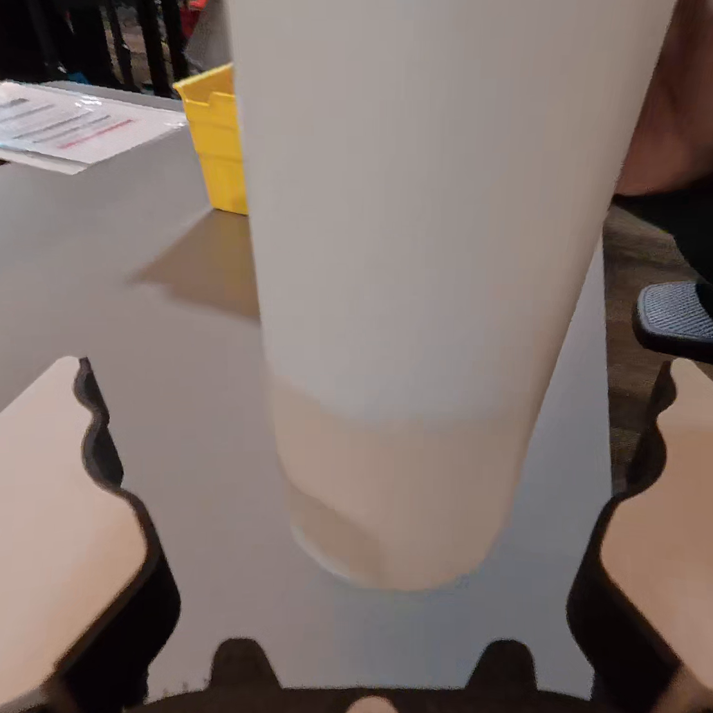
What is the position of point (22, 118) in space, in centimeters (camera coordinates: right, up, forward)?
(-38.9, 27.9, 64.5)

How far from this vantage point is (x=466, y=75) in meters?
0.068

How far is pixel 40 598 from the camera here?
0.067 meters

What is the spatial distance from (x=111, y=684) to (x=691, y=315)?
38.0 centimetres

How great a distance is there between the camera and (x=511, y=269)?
3.32 inches

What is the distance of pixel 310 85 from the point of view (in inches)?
2.92

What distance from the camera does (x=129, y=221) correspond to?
0.462m

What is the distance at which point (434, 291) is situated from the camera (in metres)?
0.085

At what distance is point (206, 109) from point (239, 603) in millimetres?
364

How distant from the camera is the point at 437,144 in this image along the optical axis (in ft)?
0.238

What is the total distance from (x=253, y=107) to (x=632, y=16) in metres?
0.055

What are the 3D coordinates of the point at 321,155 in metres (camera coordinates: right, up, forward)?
(-0.005, 0.030, 0.078)

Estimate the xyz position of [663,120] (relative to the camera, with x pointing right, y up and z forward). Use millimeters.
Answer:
(100, 76, 166)

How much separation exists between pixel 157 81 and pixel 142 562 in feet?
11.778

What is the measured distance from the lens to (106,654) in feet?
0.206

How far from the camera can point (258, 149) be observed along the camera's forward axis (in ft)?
0.283
